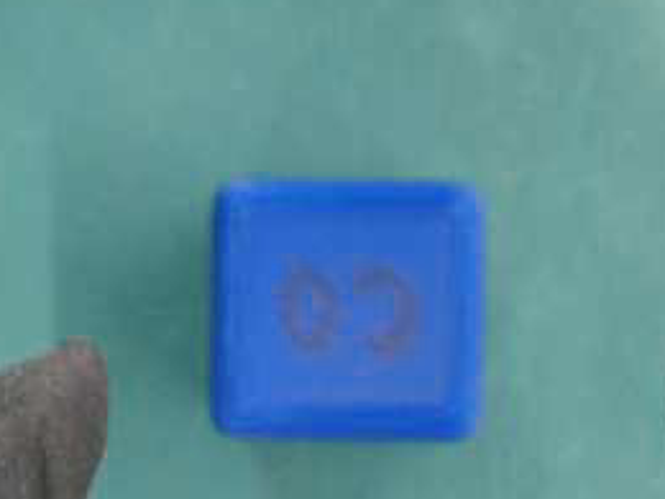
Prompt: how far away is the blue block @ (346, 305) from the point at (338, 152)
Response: 50 millimeters

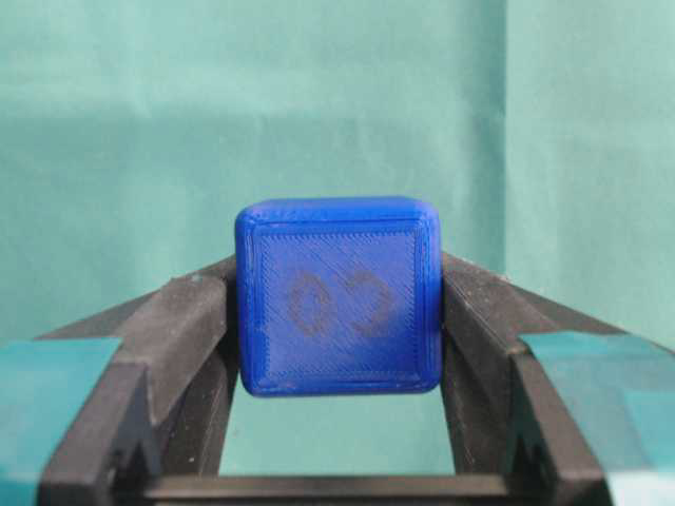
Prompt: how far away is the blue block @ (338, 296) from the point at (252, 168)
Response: 181 millimeters

